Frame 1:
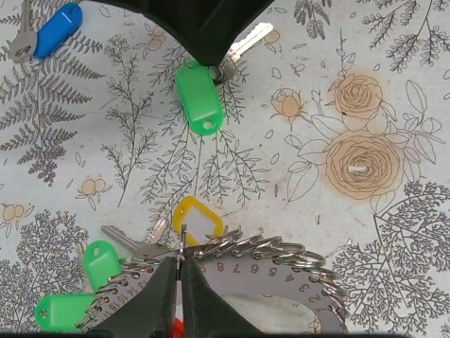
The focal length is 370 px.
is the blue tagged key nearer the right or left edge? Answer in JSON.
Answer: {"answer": "left"}
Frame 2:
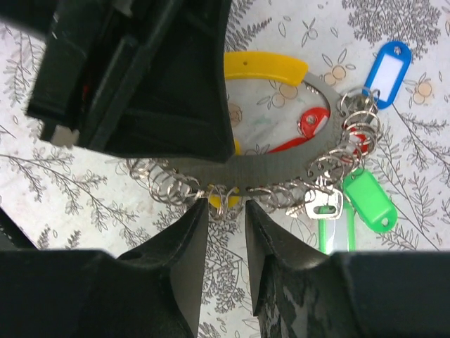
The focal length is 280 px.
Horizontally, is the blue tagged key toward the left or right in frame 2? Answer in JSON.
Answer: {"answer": "right"}
